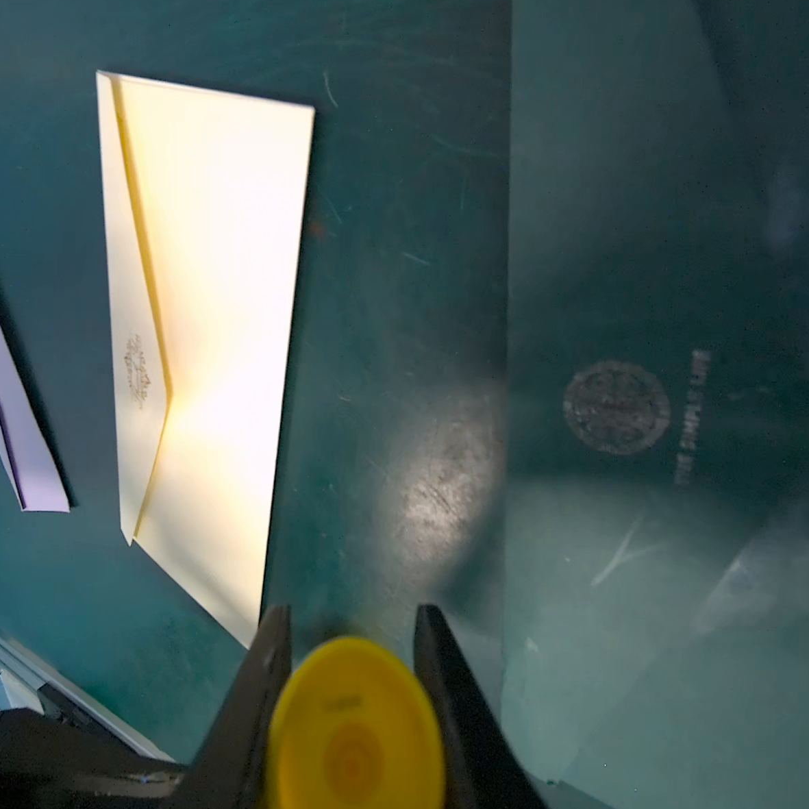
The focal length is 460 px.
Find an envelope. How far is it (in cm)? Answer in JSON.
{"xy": [203, 154], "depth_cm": 16.3}
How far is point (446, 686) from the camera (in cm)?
7.6
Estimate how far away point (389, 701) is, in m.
0.07
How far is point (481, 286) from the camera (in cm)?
11.9
